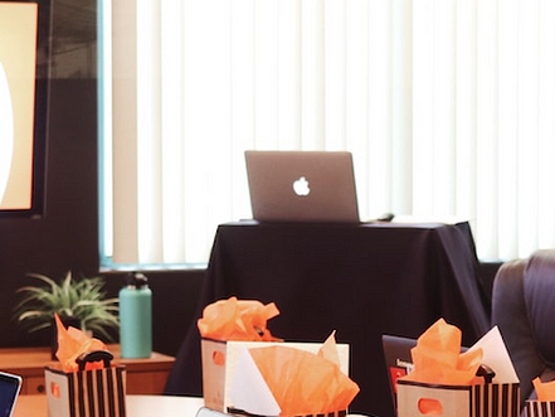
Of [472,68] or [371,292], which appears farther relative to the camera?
[472,68]

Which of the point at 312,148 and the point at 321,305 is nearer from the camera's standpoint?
the point at 321,305

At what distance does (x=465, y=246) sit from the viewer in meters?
4.19

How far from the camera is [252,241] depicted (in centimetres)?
428

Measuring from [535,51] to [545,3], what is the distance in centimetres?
17

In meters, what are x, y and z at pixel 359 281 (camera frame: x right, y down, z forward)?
(0.22, 0.19, 4.19)

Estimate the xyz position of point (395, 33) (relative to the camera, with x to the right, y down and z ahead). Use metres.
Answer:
(0.40, -0.59, 5.34)

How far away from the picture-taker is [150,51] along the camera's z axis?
5.04 metres

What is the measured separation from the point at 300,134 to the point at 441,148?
0.53m

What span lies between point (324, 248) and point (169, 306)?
951 millimetres

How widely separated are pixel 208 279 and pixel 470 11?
1670 millimetres

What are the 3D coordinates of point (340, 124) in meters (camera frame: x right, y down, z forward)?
(0.21, -0.28, 5.30)

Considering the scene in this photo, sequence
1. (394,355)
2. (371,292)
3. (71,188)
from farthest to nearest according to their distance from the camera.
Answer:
(71,188) > (371,292) > (394,355)

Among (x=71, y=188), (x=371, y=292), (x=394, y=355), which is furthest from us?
(x=71, y=188)

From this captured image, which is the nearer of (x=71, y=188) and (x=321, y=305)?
(x=321, y=305)

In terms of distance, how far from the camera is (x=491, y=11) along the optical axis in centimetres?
547

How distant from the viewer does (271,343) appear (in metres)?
2.59

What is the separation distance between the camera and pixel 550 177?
5.60 m

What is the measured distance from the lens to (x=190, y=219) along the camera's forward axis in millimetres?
5124

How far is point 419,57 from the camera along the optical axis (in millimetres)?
5389

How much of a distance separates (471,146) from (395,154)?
292 millimetres

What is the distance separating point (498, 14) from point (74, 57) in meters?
1.51

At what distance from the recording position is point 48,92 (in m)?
4.82
